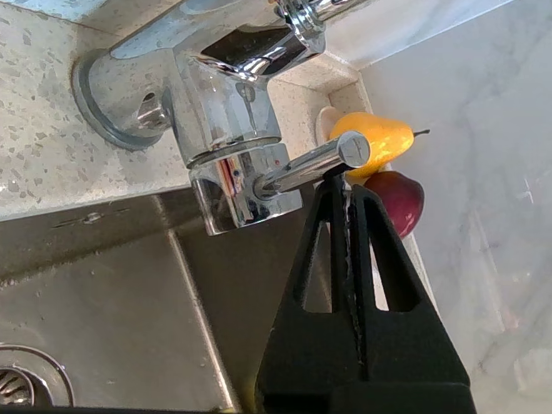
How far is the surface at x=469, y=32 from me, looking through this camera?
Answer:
About 0.48 metres.
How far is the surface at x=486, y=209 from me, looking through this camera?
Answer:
About 0.50 metres.
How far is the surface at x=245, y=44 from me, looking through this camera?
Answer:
About 0.20 metres.
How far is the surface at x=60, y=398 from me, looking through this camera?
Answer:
About 0.34 metres.
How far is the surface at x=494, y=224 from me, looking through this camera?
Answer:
About 0.50 metres.
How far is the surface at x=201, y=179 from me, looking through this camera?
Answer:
About 0.21 metres.
